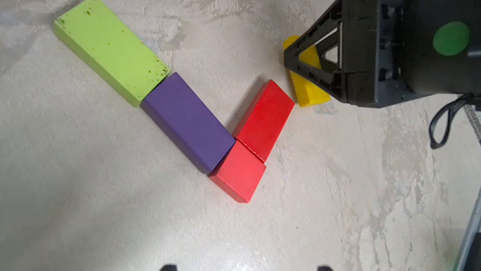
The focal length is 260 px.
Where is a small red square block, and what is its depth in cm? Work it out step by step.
Pixel: (238, 173)
Endpoints: (226, 192), (255, 155)
Apparent span = √((255 - 226)² + (192 - 155)²) = 47 px
Real span ≈ 3.2 cm
Distance from the camera = focal length × real span / apparent span = 260 × 3.2 / 47 = 17.7 cm
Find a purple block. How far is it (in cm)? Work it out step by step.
Pixel: (187, 122)
Endpoints: (156, 86), (222, 160)
Apparent span = √((222 - 156)² + (160 - 86)²) = 99 px
Real span ≈ 6.1 cm
Distance from the camera = focal length × real span / apparent span = 260 × 6.1 / 99 = 16.0 cm
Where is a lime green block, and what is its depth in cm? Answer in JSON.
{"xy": [109, 48], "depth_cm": 15.8}
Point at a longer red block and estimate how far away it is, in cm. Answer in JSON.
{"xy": [265, 119], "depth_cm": 20.7}
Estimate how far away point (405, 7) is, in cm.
15.3
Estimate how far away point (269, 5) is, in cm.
26.4
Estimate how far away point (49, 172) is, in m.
0.140
